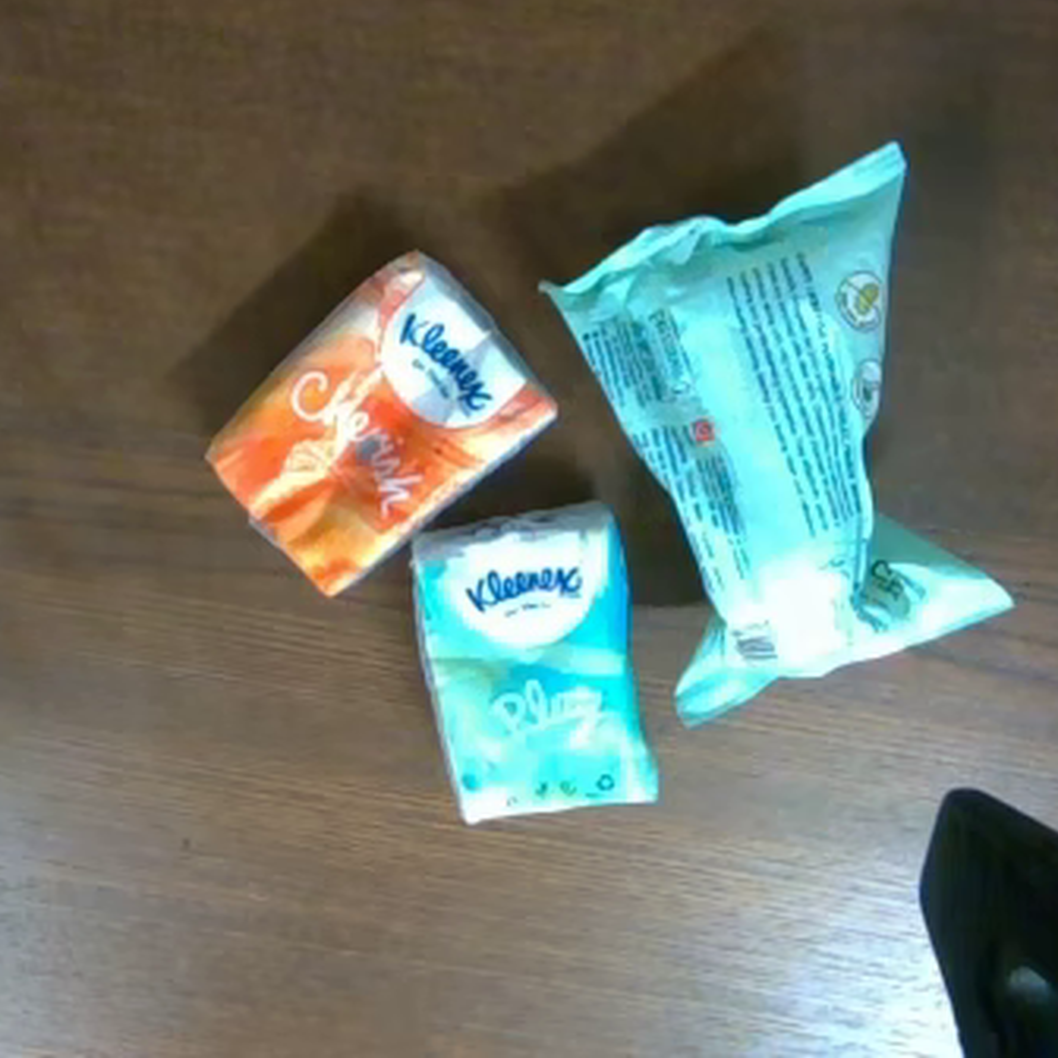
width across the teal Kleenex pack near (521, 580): 5.0 centimetres
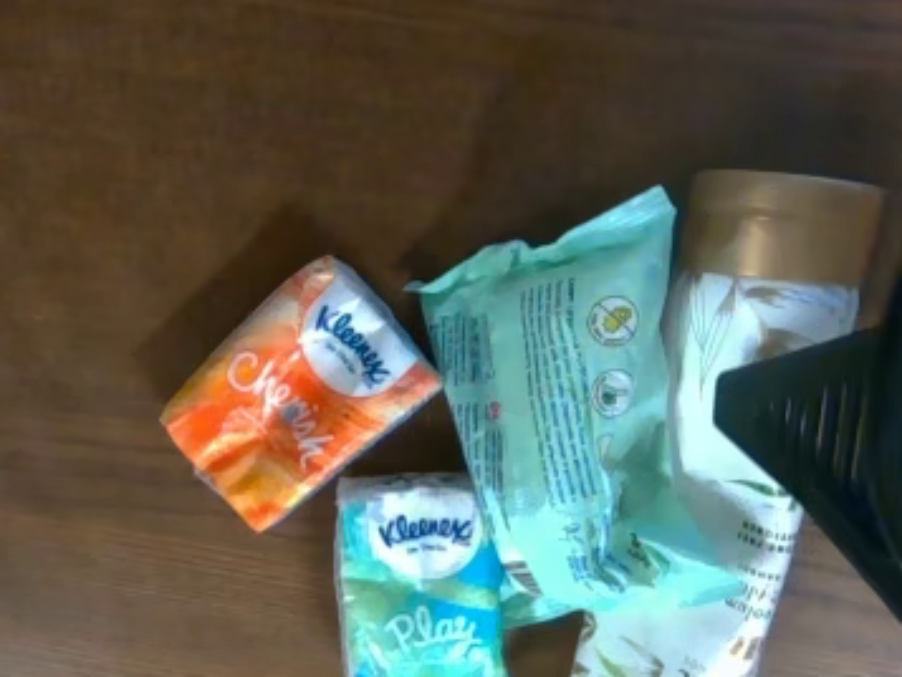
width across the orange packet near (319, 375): 5.3 centimetres
